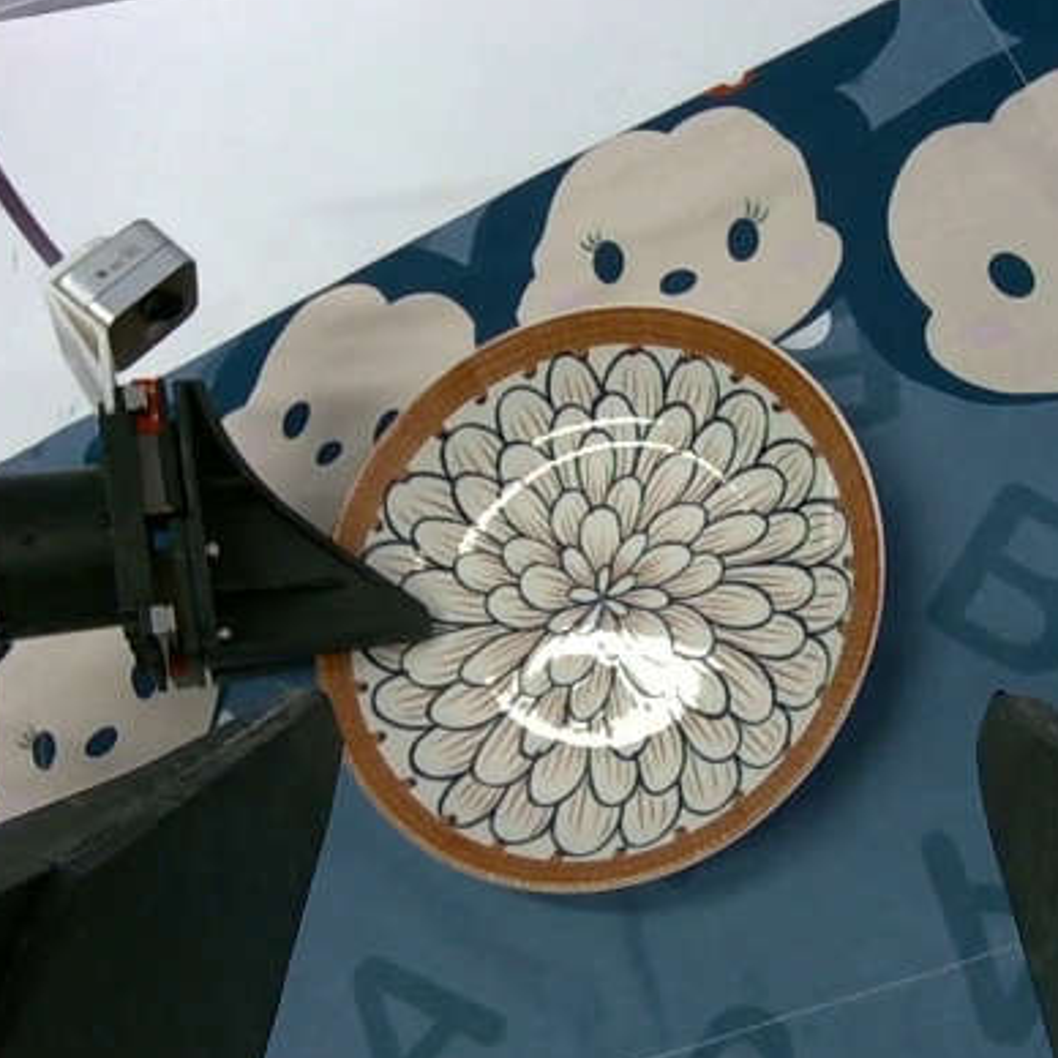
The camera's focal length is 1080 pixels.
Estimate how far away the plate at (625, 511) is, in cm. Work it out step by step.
Physical size ≈ 20.5 cm
Edges: (568, 890), (641, 309)
Apparent size = √((641 - 568)² + (890 - 309)²) = 586 px
Depth = focal length · physical size / apparent size = 1080 · 20.5 / 586 = 37.8 cm
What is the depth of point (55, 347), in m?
0.566
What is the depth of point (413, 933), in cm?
37.4
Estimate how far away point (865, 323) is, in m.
0.397
